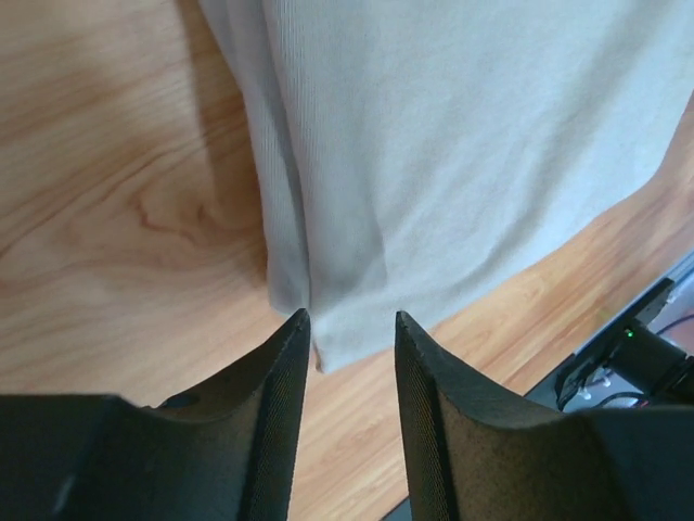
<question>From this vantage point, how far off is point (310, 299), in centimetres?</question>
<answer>15 centimetres.</answer>
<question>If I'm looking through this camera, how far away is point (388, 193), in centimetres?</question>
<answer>I'd say 14 centimetres.</answer>
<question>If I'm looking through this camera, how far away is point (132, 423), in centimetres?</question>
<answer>It's 4 centimetres away.</answer>
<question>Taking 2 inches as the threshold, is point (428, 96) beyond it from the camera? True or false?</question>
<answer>True</answer>
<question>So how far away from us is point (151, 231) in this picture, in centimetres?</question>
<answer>I'd say 13 centimetres.</answer>
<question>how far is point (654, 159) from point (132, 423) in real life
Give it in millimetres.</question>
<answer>It comes to 280 millimetres.</answer>
